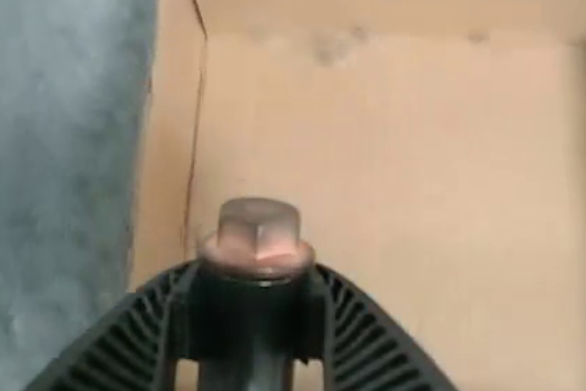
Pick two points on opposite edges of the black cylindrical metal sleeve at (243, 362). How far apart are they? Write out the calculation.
Actual size ≈ 1.7 cm
Edges: (199, 358), (293, 367)
Size in pixels = √((293 - 199)² + (367 - 358)²) = 94 px
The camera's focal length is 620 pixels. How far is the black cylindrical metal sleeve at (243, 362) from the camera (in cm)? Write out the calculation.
Depth = focal length × actual size / size in pixels = 620 × 1.7 / 94 = 11.2 cm
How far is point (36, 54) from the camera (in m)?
0.223
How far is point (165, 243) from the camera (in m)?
0.183
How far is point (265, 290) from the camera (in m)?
0.109
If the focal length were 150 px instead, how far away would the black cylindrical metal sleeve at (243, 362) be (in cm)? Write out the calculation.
Depth = focal length × actual size / size in pixels = 150 × 1.7 / 94 = 2.7 cm
